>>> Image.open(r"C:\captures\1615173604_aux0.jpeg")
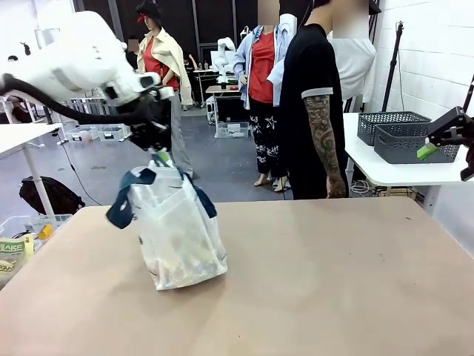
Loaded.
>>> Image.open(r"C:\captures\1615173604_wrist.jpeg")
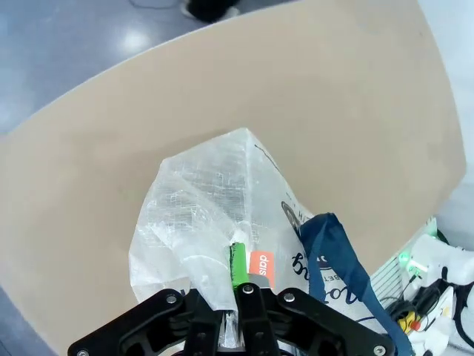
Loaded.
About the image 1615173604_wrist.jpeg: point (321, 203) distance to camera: 46.7 centimetres
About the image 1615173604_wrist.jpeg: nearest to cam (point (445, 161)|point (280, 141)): Point (280, 141)
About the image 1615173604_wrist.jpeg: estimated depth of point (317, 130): 44.2 centimetres
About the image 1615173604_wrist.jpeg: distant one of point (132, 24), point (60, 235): Point (132, 24)
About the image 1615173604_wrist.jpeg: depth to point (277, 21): 39.0 centimetres
